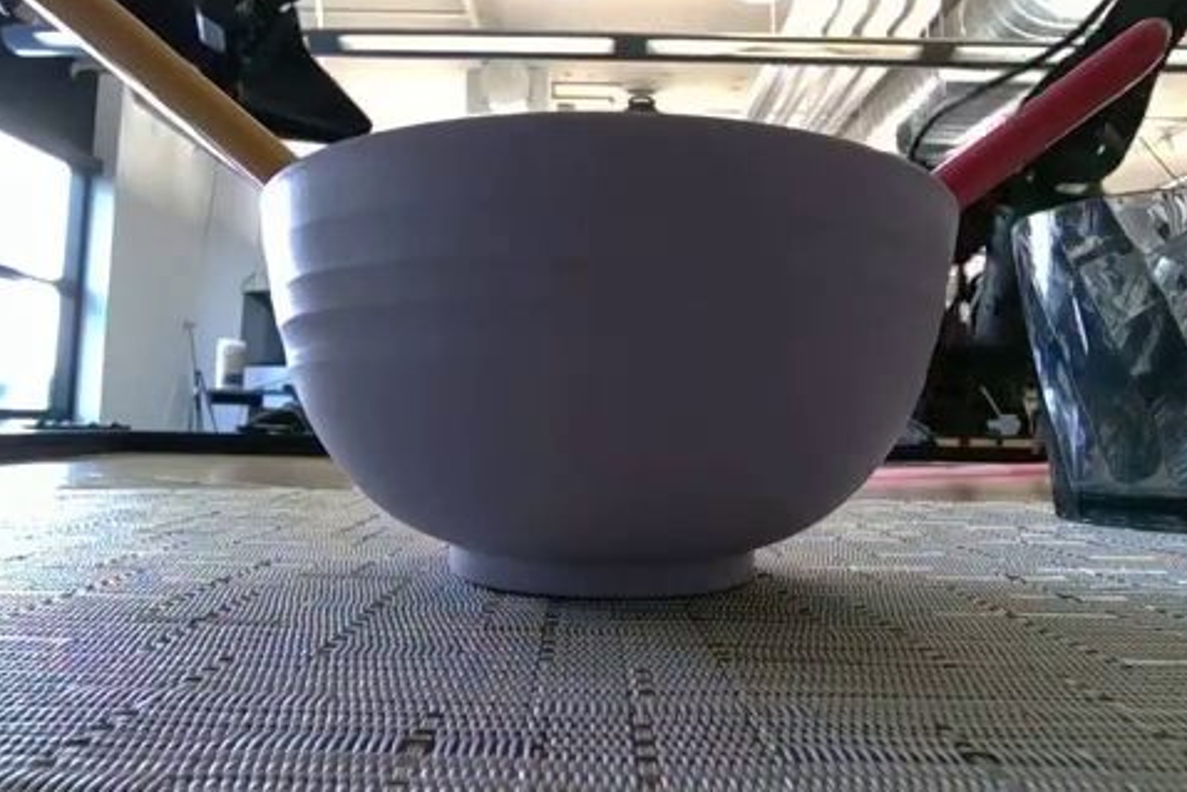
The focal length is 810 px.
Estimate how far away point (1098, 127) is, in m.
0.50
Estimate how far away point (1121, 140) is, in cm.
52.6
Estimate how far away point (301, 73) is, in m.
0.49
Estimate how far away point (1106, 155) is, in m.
0.52
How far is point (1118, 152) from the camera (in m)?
0.53
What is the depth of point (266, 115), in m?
0.52
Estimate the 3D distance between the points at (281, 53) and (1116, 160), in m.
0.54
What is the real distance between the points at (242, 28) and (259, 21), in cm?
1.1
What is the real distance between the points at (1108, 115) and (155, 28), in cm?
57.3
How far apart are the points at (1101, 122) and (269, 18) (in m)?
0.51
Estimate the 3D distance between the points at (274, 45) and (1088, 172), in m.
0.52
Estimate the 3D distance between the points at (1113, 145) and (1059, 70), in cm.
6.0
